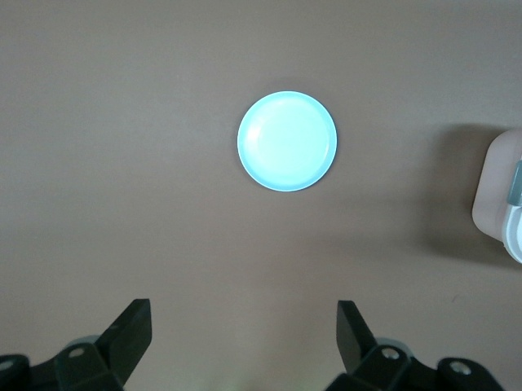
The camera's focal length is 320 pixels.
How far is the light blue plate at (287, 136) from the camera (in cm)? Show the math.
Real span: about 18.6 cm
Opposite edges: (287, 91), (287, 191)
Apparent span = 191 - 91 = 100 px
Depth = focal length * real span / apparent span = 320 * 18.6 / 100 = 59.5 cm
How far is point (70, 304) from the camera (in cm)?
69.9
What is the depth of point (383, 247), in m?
0.625
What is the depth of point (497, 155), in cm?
53.1
